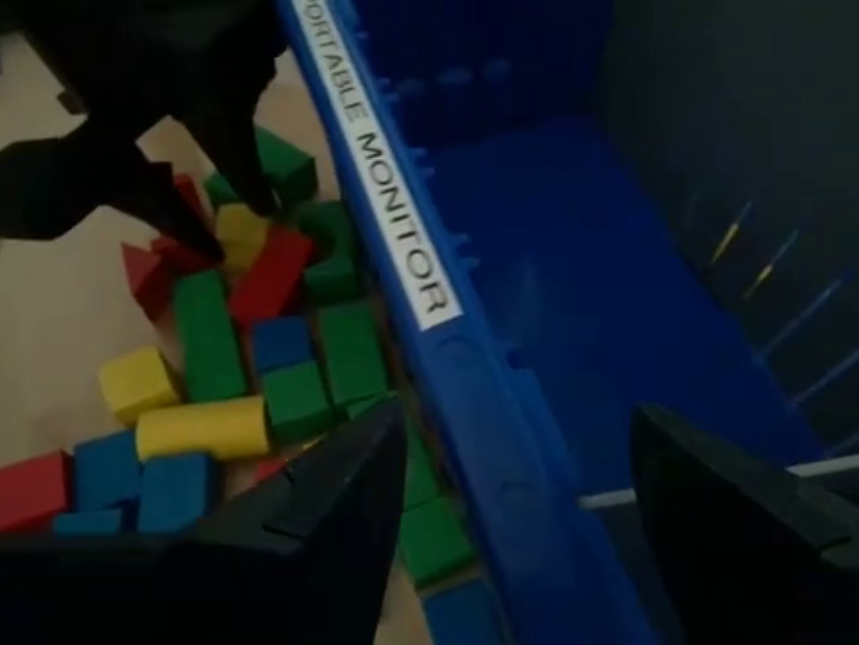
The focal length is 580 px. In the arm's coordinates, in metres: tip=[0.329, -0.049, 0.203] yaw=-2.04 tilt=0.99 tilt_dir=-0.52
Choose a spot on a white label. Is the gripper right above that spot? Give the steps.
White label: at (378, 171)
Where the gripper would land: (513, 439)
Gap right in the image ≈ -0.032 m
Gap up in the image ≈ 0.069 m
Image right, in the arm's axes = (cos(yaw), sin(yaw)) = (cos(-2.04), sin(-2.04)) = (-0.452, -0.892)
Image up, in the arm's axes = (-sin(yaw), cos(yaw)) = (0.892, -0.452)
Move = gap right · image right + gap up · image up = -0.032 · (-0.452, -0.892) + 0.069 · (0.892, -0.452) = (0.076, -0.003) m
Goal = tip + move = (0.329, -0.049) + (0.076, -0.003) = (0.405, -0.052) m
Length of the move = √(0.076² + (-0.003)²) = 0.076 m
Lined up (within 0.02 m)? 0.076 ≥ 0.02, so no
